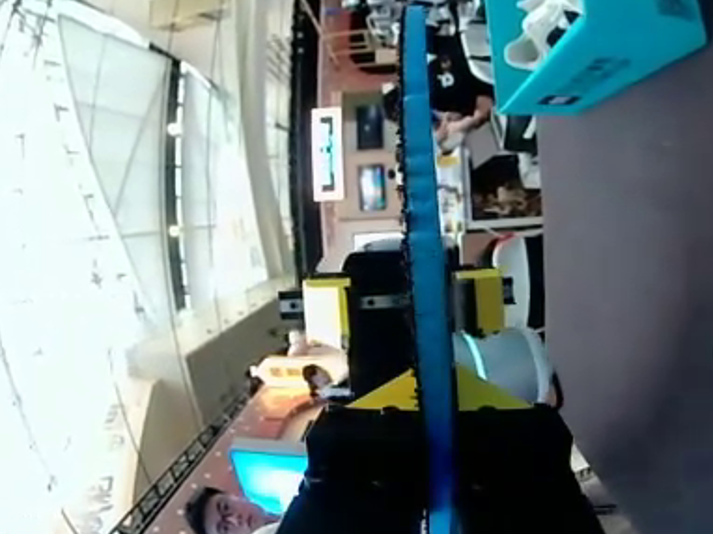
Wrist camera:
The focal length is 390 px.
[request] How far is the spot at (187, 267) from me, looking through this camera?
[reply] 6.17m
[request] What is the Euclidean distance between the spot at (592, 312) and the spot at (689, 217)?
[reply] 0.31m
[request] Distance between the spot at (335, 32) and the spot at (187, 267) please
[reply] 5.13m
[request] Report the depth value at the spot at (127, 295).
[reply] 5.02m
[request] Depth estimate for the spot at (624, 176), please.
[reply] 0.42m
[request] If you stretched a string from the spot at (260, 208) straight to the spot at (127, 295), how long would it be?
[reply] 3.17m
